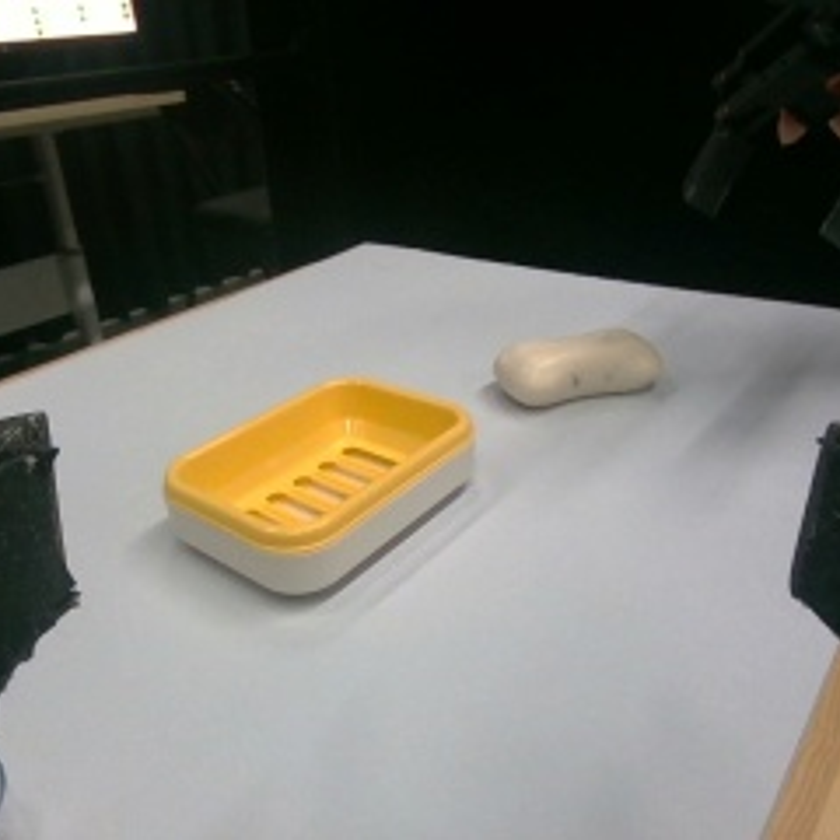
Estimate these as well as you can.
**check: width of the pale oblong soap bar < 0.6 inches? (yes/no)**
no

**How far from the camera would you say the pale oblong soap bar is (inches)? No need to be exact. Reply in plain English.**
The pale oblong soap bar is at a depth of 17 inches.

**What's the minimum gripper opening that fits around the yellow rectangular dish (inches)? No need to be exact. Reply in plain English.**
The physical width of the yellow rectangular dish comes out to 5 inches.

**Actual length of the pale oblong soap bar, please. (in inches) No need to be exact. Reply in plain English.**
At its longest, the pale oblong soap bar measures roughly 4 inches.

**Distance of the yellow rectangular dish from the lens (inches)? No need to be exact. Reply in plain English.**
From the look of it, the yellow rectangular dish is 14 inches from the camera.

